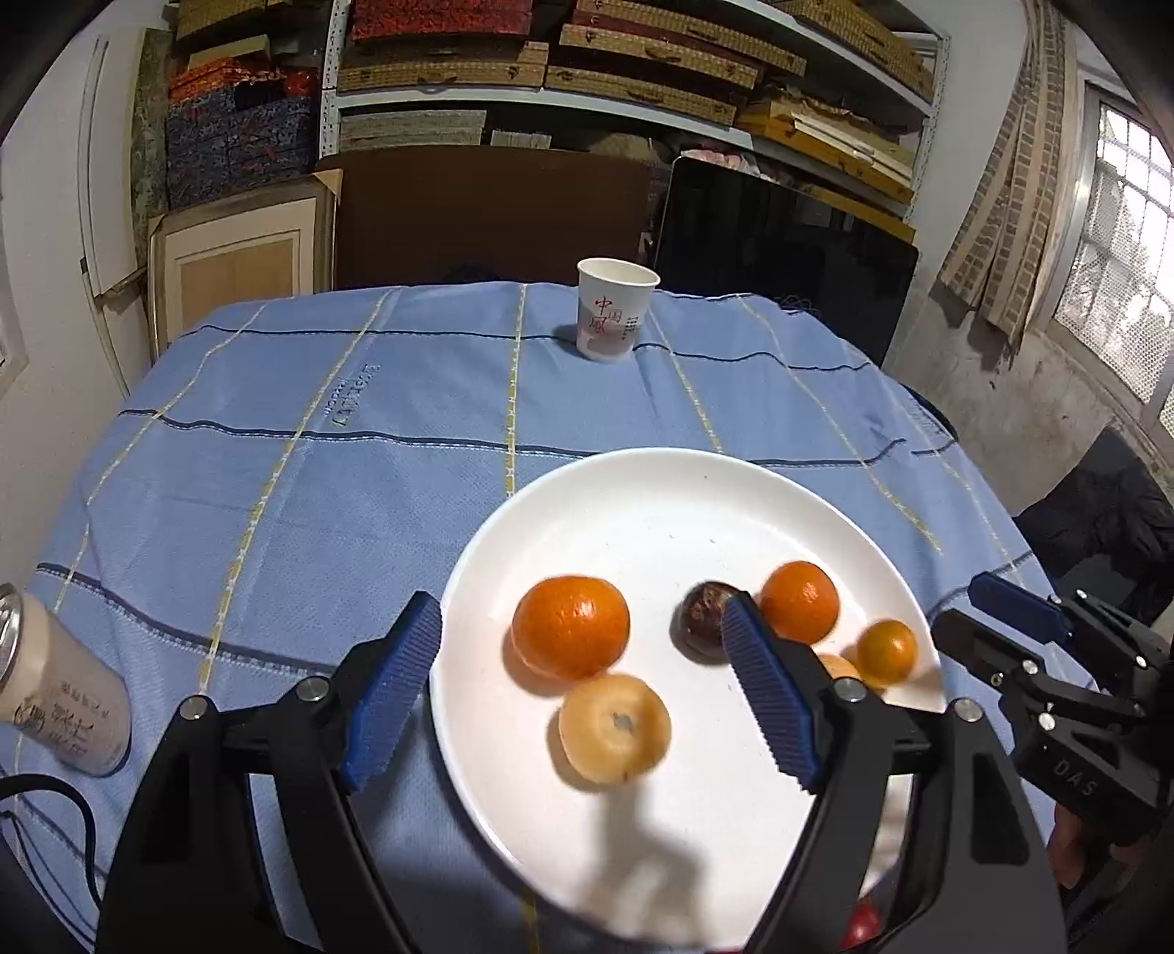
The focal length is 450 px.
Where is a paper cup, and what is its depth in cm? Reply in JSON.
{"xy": [613, 289], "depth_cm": 34.6}
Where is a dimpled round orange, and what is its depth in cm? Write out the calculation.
Position in the image: (572, 624)
Opposite edges: (513, 617), (628, 637)
Size in pixels = √((628 − 513)² + (637 − 617)²) = 117 px
Physical size ≈ 4.4 cm
Depth = focal length × physical size / size in pixels = 450 × 4.4 / 117 = 16.9 cm
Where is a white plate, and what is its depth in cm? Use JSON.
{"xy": [679, 856], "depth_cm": 13.0}
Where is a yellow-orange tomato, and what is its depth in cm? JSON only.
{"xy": [797, 601], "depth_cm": 18.8}
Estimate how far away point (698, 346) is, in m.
0.460
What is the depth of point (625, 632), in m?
0.164
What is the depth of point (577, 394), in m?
0.359
